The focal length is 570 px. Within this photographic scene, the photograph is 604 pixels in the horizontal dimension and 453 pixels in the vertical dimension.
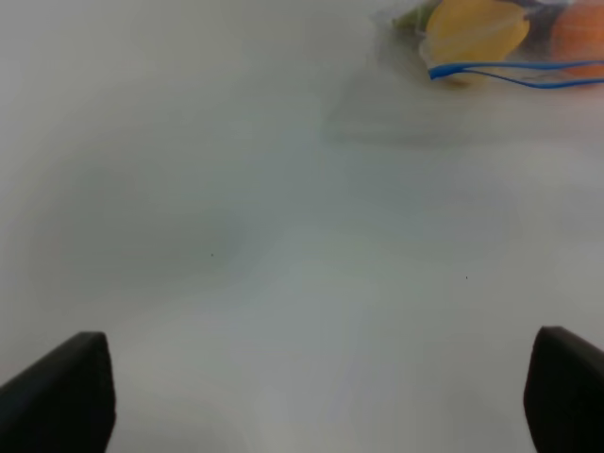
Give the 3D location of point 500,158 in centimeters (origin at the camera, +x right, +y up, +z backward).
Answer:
(16.7, 6.2, -49.7)

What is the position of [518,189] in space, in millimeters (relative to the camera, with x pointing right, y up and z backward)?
(175, 34, -476)

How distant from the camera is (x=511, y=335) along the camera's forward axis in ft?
1.31

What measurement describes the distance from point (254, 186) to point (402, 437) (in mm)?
222

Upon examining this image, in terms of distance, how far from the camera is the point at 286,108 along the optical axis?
523 millimetres

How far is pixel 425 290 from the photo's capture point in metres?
0.42

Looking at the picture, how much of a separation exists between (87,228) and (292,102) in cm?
21.3

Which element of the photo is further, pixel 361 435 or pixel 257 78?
pixel 257 78

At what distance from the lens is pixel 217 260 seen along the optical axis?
42.4cm

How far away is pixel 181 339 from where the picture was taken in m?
0.39

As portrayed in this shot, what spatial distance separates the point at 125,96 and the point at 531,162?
14.31 inches

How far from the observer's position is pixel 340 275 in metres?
0.42

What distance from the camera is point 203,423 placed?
1.170 feet

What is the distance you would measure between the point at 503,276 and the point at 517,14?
0.24 meters

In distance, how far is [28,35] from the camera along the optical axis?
0.57 m

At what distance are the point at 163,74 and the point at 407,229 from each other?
0.28m

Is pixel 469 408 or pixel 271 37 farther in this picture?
pixel 271 37

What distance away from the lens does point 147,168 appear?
0.47 metres

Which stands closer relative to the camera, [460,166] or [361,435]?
[361,435]

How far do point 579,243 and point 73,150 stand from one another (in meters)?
0.41

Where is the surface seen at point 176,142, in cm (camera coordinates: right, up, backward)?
(-11.2, 7.6, -49.3)
